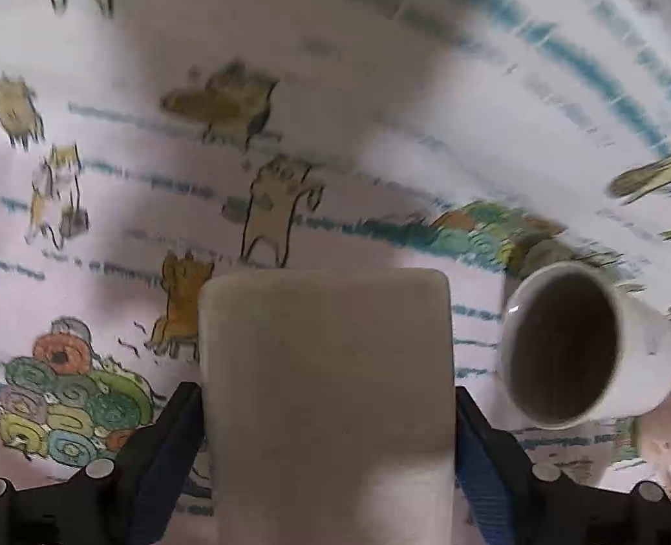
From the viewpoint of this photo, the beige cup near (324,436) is 87 mm away.
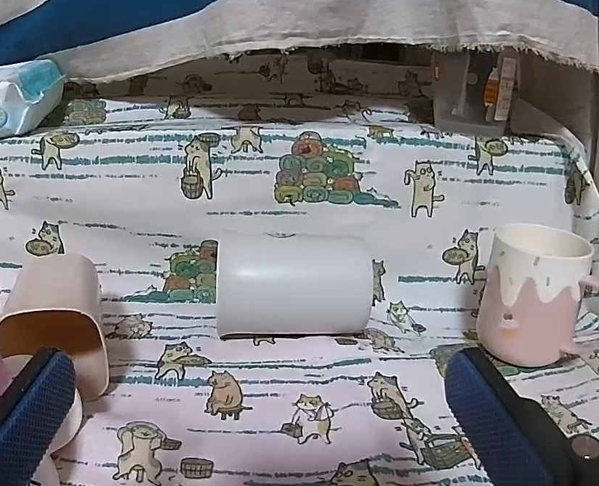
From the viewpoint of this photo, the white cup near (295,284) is 306 mm away.
